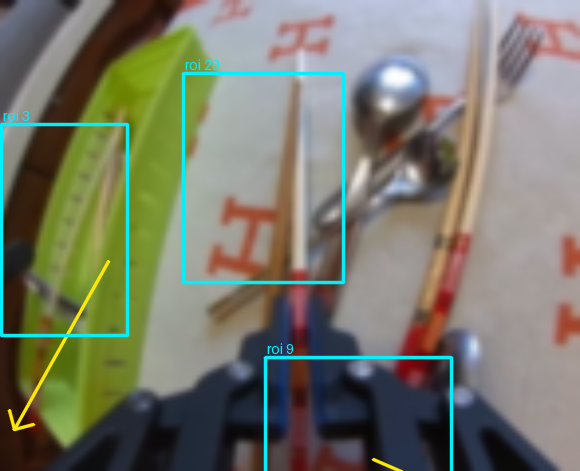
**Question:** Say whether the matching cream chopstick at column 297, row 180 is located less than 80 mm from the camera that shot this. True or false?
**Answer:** False.

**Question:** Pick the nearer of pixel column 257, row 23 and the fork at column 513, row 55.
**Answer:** The fork at column 513, row 55.

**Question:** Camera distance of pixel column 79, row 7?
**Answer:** 285 mm.

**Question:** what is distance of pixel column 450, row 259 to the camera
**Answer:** 114 mm.

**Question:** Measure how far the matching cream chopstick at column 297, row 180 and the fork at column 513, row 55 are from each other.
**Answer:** 146 mm.

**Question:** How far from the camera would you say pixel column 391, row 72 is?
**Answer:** 153 mm.

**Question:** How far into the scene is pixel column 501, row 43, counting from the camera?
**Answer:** 133 mm.

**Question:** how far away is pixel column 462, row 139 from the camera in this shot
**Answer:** 125 mm.

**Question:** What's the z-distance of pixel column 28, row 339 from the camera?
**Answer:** 190 mm.

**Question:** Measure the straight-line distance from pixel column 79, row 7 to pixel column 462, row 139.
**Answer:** 478 mm.

